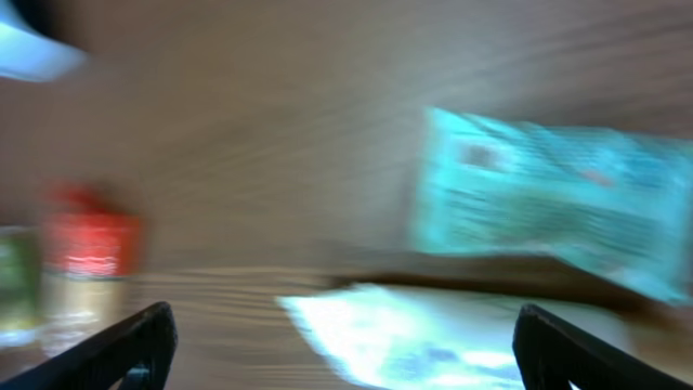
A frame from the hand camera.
Would a person facing the camera need to reach to their right to get the teal packet at (552,200)? no
From the camera's view, a person staring at the teal packet at (552,200) hears 'look at the tube at (433,336)'. Which way do they turn, left or right? left
Looking from the bottom of the picture upward, is the teal packet at (552,200) seen earlier than the tube at (433,336)? no
If the photo were read like a map with north at the top, which of the teal packet at (552,200) or the tube at (433,336) would be further north? the teal packet
